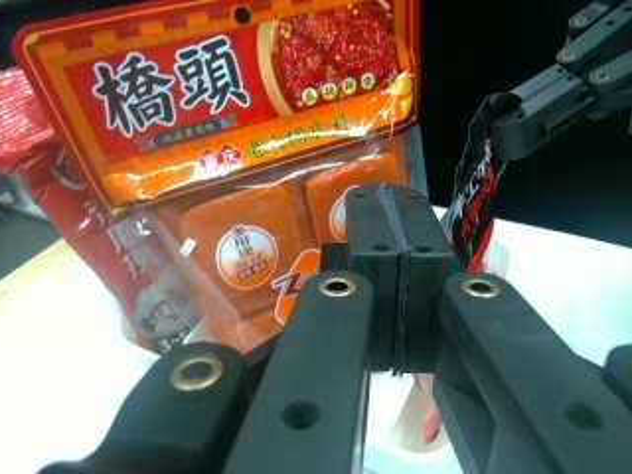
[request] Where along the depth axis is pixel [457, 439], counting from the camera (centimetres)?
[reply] 8
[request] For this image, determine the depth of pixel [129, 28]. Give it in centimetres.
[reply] 19
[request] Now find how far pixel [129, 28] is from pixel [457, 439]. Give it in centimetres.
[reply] 20
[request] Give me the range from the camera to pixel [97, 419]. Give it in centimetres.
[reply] 30
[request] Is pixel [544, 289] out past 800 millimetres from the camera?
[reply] No
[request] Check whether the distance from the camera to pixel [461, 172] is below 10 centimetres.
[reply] No
